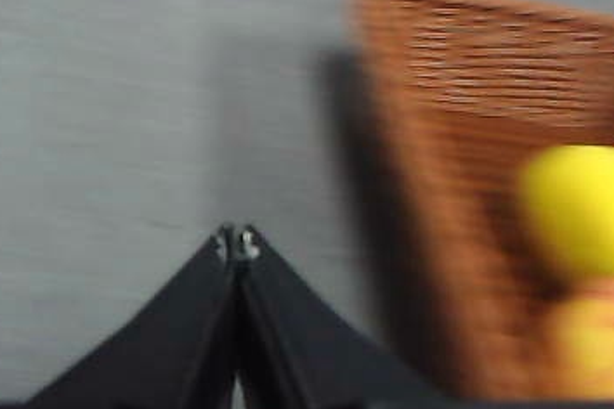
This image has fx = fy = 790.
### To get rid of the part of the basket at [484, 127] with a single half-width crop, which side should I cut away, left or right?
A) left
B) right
B

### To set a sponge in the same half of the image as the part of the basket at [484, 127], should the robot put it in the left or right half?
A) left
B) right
B

